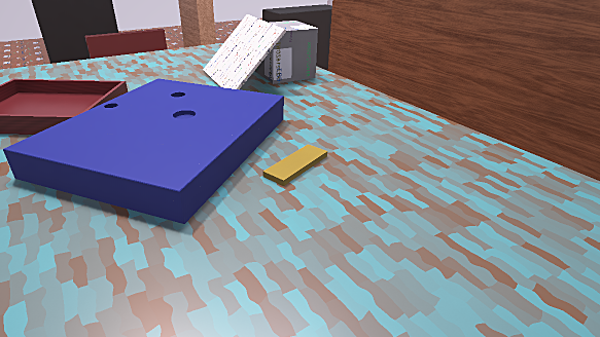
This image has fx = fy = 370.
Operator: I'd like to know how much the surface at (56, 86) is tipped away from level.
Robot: 90°
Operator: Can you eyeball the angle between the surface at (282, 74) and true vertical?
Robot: 0°
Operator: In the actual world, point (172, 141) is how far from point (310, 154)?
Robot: 4.8 in
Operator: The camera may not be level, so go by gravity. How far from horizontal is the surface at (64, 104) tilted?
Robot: 0°
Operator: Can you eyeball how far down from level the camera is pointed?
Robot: 31°
